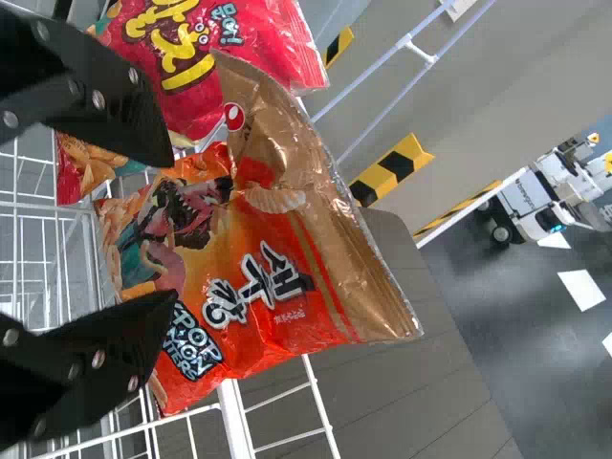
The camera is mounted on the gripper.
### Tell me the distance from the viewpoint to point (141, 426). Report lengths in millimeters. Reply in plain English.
The camera is separated from point (141, 426) by 222 millimeters.

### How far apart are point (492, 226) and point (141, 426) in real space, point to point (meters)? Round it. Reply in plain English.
The distance of point (492, 226) from point (141, 426) is about 4.12 meters.

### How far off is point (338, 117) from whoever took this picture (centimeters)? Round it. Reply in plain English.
From where the picture was taken, point (338, 117) is about 158 centimeters away.

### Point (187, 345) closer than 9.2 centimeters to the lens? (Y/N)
N

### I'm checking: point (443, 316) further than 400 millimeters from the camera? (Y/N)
Y

